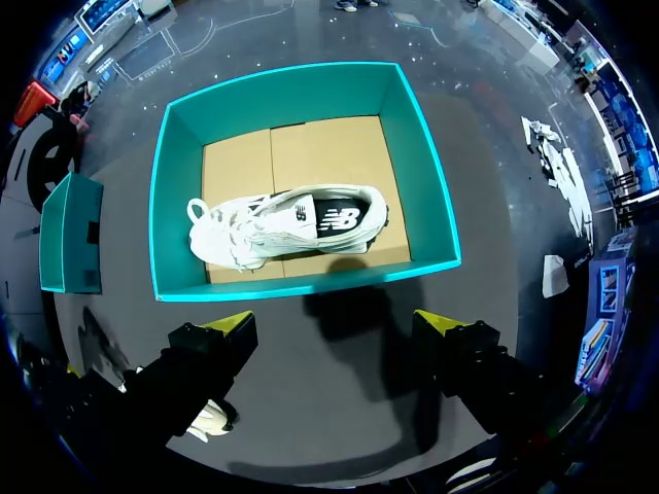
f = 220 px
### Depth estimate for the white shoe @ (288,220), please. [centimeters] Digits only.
25.1

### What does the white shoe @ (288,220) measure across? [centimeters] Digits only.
7.5

